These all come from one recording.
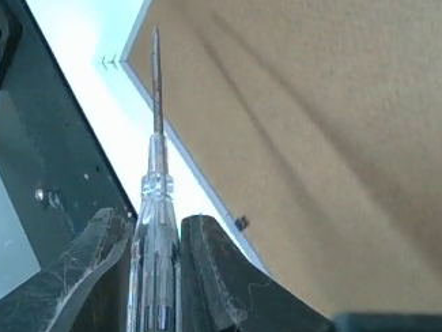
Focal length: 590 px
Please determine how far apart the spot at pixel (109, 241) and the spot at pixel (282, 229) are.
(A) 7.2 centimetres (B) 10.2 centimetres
(B) 10.2 centimetres
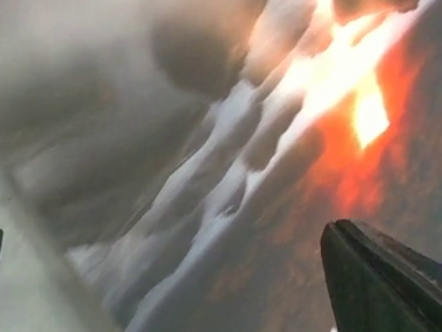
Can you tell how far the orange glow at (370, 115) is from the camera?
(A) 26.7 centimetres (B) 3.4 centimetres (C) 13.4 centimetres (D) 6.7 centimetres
(A) 26.7 centimetres
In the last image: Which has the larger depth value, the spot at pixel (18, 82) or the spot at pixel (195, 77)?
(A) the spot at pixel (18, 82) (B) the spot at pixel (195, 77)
(B) the spot at pixel (195, 77)
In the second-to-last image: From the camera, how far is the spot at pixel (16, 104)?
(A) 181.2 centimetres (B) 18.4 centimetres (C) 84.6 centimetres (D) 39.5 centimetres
(D) 39.5 centimetres
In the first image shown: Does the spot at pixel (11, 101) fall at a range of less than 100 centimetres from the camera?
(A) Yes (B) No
(A) Yes
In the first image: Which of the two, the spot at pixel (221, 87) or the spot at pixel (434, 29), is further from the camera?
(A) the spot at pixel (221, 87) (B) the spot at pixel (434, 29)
(A) the spot at pixel (221, 87)
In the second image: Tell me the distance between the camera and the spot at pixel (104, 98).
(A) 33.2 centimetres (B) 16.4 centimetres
(B) 16.4 centimetres
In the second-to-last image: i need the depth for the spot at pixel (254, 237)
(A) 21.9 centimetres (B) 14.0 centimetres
(A) 21.9 centimetres
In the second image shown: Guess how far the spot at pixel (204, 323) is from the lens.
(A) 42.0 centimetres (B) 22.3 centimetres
(B) 22.3 centimetres
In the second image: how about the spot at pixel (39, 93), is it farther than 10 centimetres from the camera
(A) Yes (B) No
(A) Yes
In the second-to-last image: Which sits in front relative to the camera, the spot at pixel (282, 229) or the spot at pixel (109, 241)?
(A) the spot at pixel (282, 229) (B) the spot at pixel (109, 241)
(B) the spot at pixel (109, 241)
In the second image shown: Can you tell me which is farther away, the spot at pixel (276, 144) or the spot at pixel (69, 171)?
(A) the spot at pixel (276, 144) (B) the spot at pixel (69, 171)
(A) the spot at pixel (276, 144)
